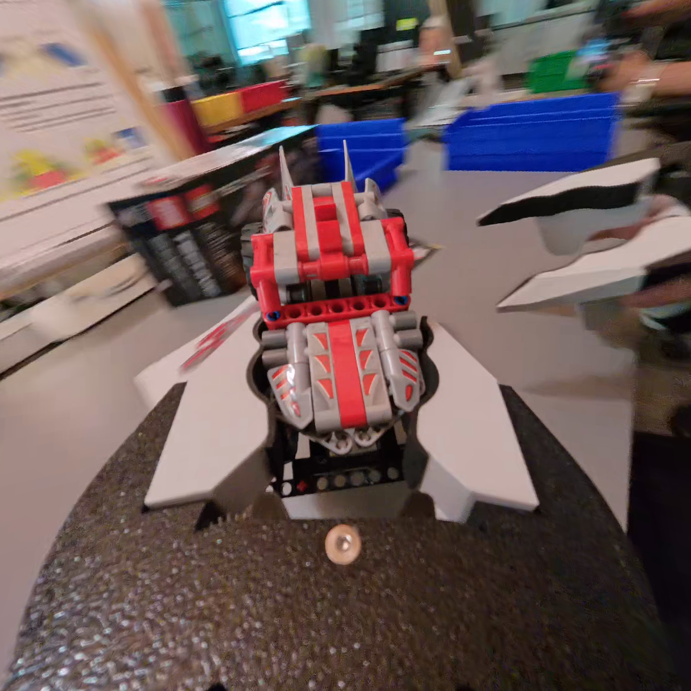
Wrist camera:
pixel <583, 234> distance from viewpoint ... 21.9 centimetres
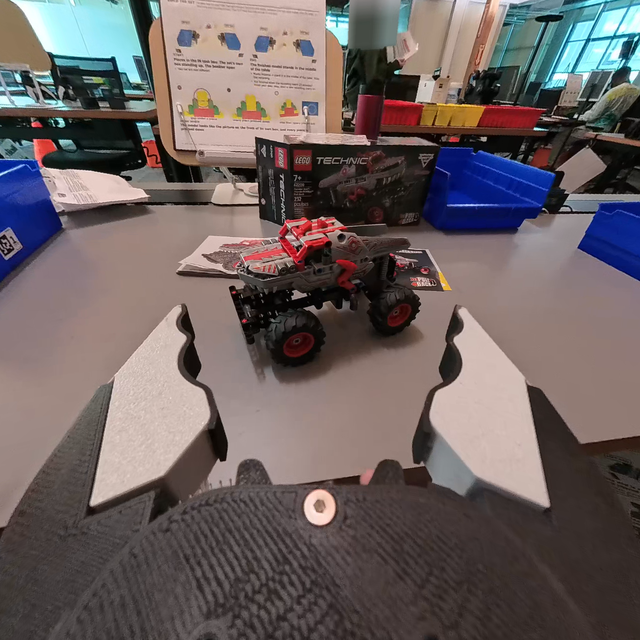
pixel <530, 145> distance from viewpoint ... 389.2 centimetres
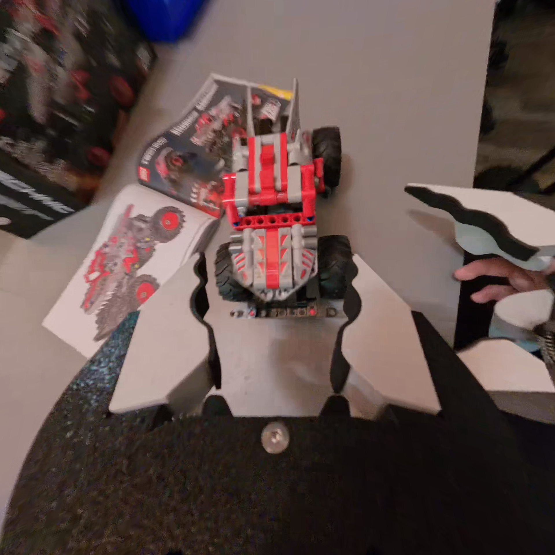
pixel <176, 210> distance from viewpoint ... 26.5 centimetres
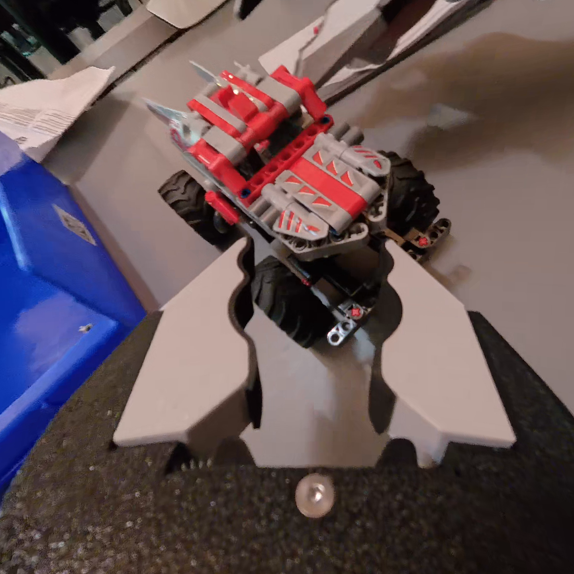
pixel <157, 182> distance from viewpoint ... 33.0 centimetres
